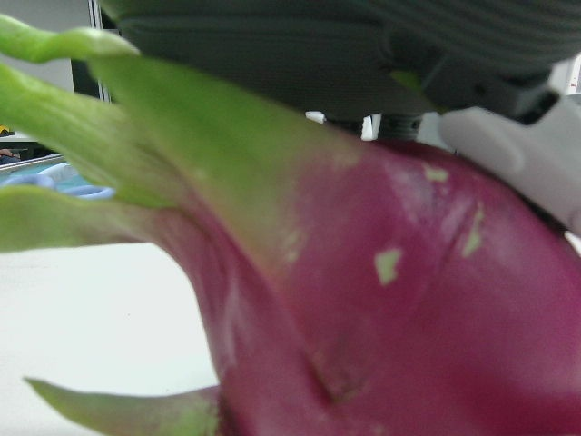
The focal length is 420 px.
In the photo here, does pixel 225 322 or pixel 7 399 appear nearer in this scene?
pixel 225 322

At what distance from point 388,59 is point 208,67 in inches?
1.46

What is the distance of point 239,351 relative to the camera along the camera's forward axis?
0.299 ft

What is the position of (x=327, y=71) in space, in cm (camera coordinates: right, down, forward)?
(0.7, -2.9, 8.3)

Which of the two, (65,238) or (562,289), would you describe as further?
(65,238)

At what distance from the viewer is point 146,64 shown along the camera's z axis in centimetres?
8.5

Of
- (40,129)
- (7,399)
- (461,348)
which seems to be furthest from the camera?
(7,399)

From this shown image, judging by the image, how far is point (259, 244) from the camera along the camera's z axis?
82 millimetres

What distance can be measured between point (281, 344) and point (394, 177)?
1.59 inches

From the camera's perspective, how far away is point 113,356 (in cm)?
26.2

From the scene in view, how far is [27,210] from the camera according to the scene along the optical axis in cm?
10.2

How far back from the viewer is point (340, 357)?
80mm

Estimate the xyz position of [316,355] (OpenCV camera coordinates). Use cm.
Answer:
(0.5, 2.7, 8.2)

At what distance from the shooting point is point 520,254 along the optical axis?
7.6cm

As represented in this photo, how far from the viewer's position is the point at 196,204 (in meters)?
0.10

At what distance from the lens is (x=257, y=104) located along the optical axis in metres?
0.08

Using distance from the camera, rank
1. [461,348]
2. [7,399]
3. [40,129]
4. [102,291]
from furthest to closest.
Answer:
1. [102,291]
2. [7,399]
3. [40,129]
4. [461,348]

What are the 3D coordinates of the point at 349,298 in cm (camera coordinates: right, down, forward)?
(1.1, 1.6, 7.9)

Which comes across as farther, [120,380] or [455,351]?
[120,380]

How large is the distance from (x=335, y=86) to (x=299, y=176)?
0.02 m

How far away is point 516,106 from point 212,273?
6.9 cm

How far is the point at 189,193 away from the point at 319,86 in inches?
1.45
